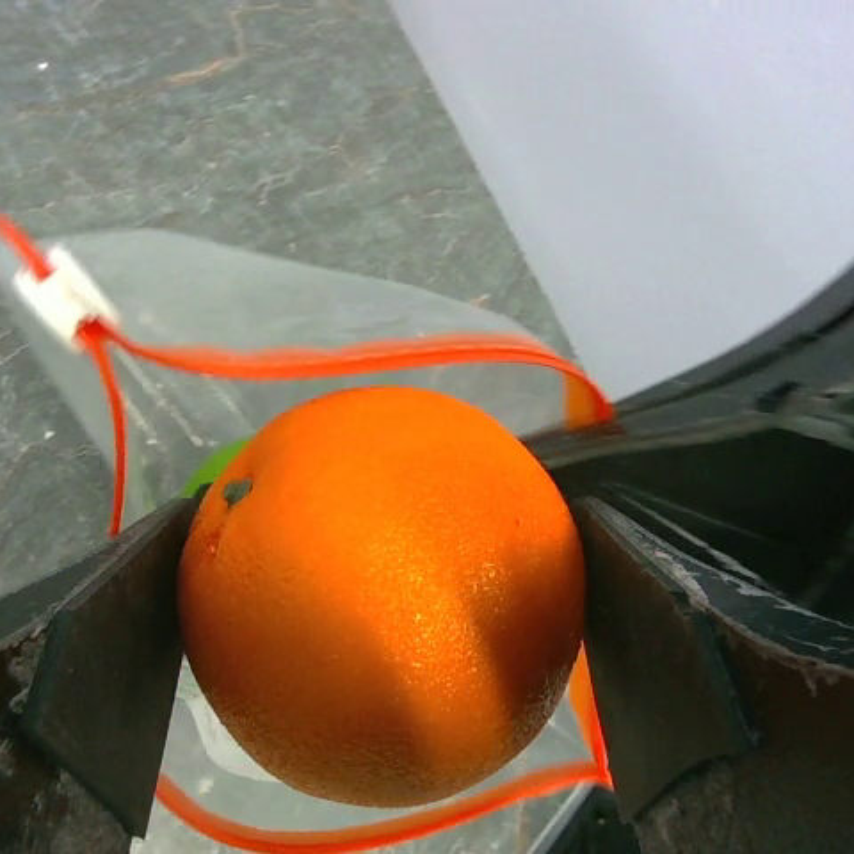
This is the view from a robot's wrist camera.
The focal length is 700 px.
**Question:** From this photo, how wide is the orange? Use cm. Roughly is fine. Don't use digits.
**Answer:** Seven centimetres.

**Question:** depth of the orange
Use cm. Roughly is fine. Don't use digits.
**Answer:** Ten centimetres.

